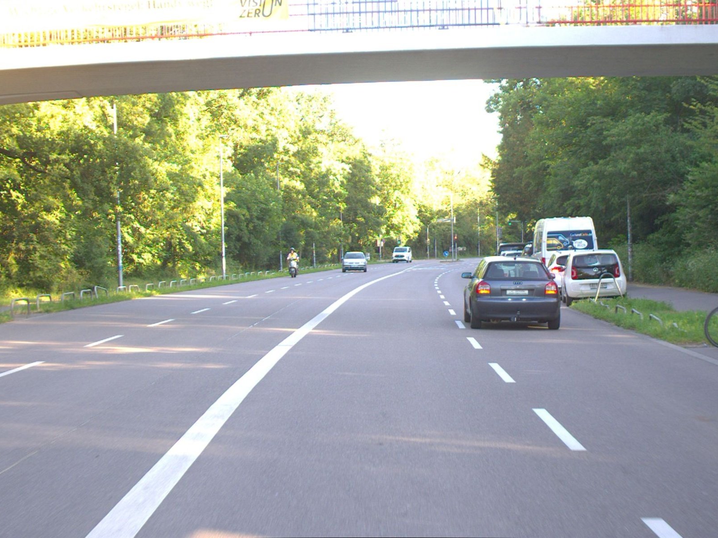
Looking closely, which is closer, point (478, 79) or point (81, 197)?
point (478, 79)

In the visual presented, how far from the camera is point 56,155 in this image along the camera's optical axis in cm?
5109

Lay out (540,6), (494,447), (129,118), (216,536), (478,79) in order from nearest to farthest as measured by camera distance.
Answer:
(216,536), (494,447), (540,6), (478,79), (129,118)

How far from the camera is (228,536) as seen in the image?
8153mm

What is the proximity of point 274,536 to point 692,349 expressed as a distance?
1639 centimetres

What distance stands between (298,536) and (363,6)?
80.2 feet

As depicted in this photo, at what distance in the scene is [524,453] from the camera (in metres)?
11.5

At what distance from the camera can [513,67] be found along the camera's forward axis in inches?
1289

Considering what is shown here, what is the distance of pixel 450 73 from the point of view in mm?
32809

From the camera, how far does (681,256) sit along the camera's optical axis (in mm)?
52376

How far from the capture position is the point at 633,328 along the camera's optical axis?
2950cm

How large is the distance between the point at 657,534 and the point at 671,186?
45.5m

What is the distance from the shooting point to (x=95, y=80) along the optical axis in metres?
32.4

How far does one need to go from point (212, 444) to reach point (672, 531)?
4519 millimetres

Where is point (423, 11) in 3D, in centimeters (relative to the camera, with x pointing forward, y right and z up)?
(3168, 134, 528)

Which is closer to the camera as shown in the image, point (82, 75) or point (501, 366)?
point (501, 366)

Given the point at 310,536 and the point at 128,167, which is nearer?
the point at 310,536

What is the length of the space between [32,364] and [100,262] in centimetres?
4102

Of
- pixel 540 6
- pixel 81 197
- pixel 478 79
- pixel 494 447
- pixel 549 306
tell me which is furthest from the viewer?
pixel 81 197

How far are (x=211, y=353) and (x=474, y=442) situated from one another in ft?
32.5

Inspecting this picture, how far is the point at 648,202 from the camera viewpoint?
6221 cm

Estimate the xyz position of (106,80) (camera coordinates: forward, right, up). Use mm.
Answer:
(32371, -5312, 3927)

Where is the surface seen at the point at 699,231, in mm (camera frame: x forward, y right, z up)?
(51346, 11392, 1257)
